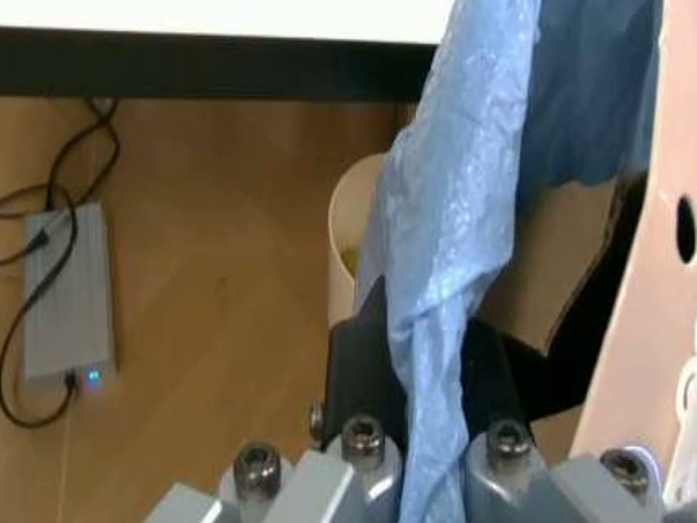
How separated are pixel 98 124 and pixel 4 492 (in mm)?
568

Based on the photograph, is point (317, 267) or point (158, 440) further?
point (317, 267)

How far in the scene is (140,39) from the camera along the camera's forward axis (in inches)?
7.97

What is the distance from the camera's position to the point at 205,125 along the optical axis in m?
1.158

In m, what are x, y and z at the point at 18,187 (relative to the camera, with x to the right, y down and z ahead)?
(-0.630, -0.105, 1.029)

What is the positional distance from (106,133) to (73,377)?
0.405 m

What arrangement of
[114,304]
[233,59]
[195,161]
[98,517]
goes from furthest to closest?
[195,161], [114,304], [98,517], [233,59]

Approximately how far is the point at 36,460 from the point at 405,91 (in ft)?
2.811

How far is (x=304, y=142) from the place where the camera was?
1.183 meters

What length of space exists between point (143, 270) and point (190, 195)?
0.153 metres

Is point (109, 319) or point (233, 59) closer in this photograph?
point (233, 59)

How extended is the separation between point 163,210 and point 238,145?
0.193 meters

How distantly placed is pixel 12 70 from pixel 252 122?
0.993 m

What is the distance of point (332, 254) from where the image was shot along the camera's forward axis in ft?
2.716

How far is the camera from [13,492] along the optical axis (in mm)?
819

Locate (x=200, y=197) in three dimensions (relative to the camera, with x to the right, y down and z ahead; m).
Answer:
(-0.299, -0.096, 1.087)

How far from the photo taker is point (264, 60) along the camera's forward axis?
0.215 metres

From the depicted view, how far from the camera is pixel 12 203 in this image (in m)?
1.012

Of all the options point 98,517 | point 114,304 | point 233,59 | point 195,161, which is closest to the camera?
point 233,59

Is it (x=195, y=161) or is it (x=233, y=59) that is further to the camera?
(x=195, y=161)

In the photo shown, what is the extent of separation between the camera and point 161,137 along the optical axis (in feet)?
3.698

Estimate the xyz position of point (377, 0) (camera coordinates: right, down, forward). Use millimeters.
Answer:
(12, -80, 222)

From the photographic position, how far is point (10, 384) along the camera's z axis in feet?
2.890
